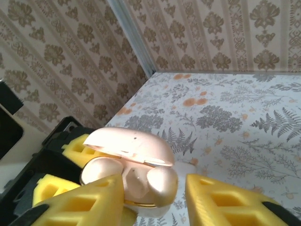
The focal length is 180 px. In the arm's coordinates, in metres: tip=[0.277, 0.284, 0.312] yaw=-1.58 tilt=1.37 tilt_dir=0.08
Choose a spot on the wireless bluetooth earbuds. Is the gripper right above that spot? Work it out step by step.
Wireless bluetooth earbuds: at (160, 181)
Spot straight below the gripper: (154, 182)
Error right in the image: about 0.005 m
Error up in the image: about -0.004 m
Image right, in the arm's axes = (cos(yaw), sin(yaw)) = (cos(-1.58), sin(-1.58)) = (-0.009, -1.000)
Image up, in the arm's axes = (-sin(yaw), cos(yaw)) = (1.000, -0.009)
Move = error right * image right + error up * image up = 0.005 * (-0.009, -1.000) + (-0.004) * (1.000, -0.009) = (-0.004, -0.005) m
New position = tip + move = (0.277, 0.284) + (-0.004, -0.005) = (0.273, 0.279) m
Distance to move = sqrt((-0.004)^2 + (-0.005)^2) = 0.006 m
Lined up (within 0.02 m)? 0.006 < 0.02, so yes
